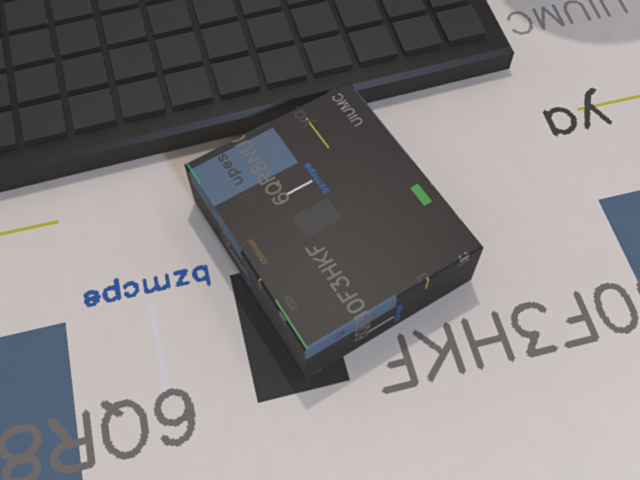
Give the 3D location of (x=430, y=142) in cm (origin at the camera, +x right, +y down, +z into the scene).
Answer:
(4.4, -3.9, 31.6)

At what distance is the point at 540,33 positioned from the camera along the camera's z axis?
342mm

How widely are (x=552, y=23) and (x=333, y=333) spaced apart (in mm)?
185

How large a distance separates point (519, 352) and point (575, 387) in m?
0.022

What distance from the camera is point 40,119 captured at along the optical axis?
30.2 cm

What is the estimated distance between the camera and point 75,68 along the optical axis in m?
0.313

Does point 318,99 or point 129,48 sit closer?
point 318,99

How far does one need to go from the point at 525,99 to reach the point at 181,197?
0.480 feet

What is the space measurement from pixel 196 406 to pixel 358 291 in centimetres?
6.8

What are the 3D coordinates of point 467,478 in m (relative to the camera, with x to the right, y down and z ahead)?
(0.048, 0.077, 0.255)

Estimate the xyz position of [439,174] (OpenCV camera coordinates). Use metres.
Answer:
(0.047, -0.026, 0.309)

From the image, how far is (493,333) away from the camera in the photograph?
0.912 ft

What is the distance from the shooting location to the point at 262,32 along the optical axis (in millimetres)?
321

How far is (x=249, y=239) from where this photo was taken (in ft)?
0.870

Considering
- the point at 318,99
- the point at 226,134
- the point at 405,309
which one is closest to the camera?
the point at 405,309

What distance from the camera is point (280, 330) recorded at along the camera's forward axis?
27.0 cm

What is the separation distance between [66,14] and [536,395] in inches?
9.38

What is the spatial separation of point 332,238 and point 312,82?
0.079m

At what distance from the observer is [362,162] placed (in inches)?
10.99

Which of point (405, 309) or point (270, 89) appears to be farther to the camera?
point (270, 89)

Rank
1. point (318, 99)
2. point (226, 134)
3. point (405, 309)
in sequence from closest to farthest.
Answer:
point (405, 309)
point (318, 99)
point (226, 134)

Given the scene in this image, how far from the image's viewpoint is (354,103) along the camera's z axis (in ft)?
0.956

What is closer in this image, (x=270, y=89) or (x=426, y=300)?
(x=426, y=300)
